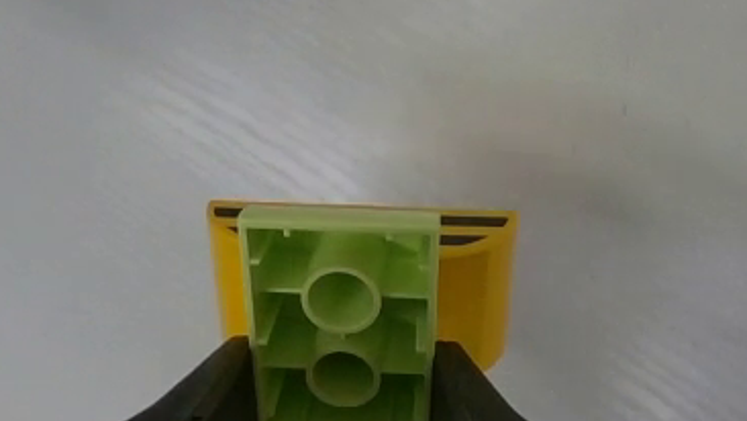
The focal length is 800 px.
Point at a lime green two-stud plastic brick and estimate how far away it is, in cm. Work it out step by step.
Pixel: (341, 281)
Edge pixels: (250, 326), (436, 332)
Apparent size = sqrt((436 - 250)**2 + (332 - 326)**2) = 186 px
True size ~ 3.1 cm
Depth = focal length * true size / apparent size = 800 * 3.1 / 186 = 13.3 cm
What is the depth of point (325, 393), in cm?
13.6
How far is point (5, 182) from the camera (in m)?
0.26
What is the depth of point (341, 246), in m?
0.13
